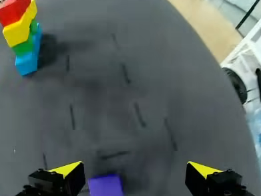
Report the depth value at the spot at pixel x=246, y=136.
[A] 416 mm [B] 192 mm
B
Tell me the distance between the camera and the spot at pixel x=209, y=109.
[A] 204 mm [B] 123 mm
A
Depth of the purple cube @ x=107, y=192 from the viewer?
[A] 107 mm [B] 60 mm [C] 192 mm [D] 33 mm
A
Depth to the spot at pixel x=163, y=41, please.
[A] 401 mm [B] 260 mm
B
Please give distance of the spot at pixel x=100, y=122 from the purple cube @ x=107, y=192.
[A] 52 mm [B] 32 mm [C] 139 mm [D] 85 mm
D
